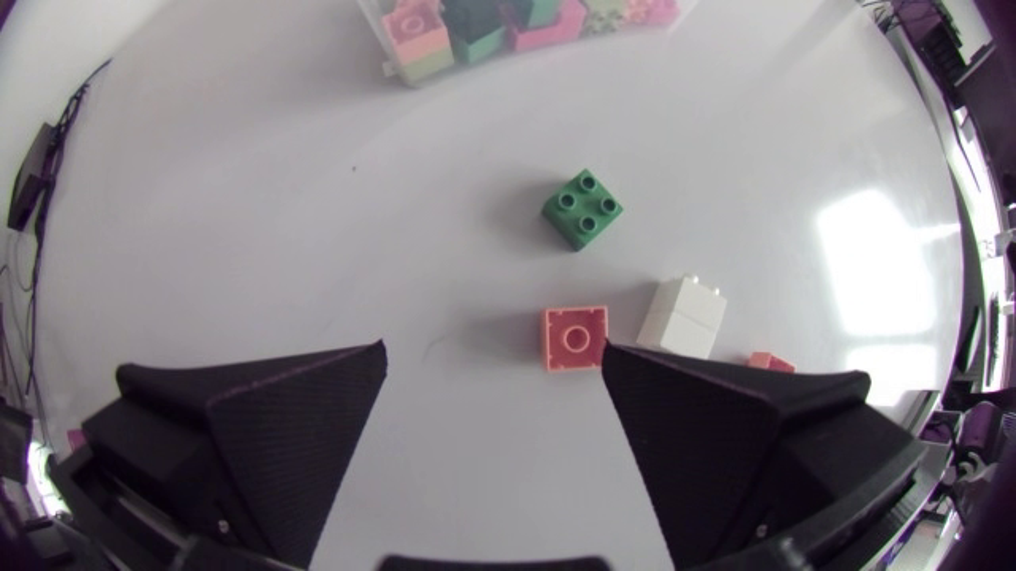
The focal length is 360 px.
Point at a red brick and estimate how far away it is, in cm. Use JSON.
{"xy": [573, 337], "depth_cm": 17.4}
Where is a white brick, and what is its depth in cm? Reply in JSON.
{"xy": [683, 324], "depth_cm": 16.2}
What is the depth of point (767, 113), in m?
0.219
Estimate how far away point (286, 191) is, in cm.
20.6
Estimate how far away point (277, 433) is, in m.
0.056
